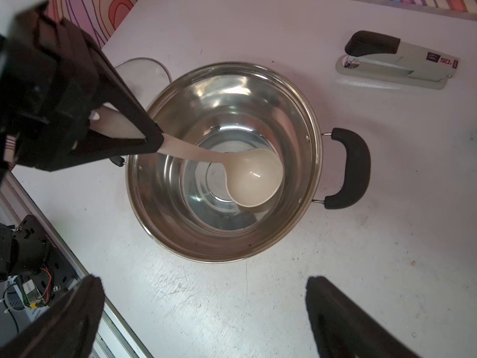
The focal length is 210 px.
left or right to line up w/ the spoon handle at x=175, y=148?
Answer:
Left
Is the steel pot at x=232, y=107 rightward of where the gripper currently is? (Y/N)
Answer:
Y
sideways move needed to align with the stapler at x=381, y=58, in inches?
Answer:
Right 10.6 in
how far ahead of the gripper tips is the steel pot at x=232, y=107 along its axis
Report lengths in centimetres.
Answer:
31.7 cm
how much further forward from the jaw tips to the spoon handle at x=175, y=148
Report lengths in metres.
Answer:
0.115 m
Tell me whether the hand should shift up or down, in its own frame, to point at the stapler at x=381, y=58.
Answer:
Up
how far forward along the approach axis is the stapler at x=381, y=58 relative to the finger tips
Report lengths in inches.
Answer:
12.2 in
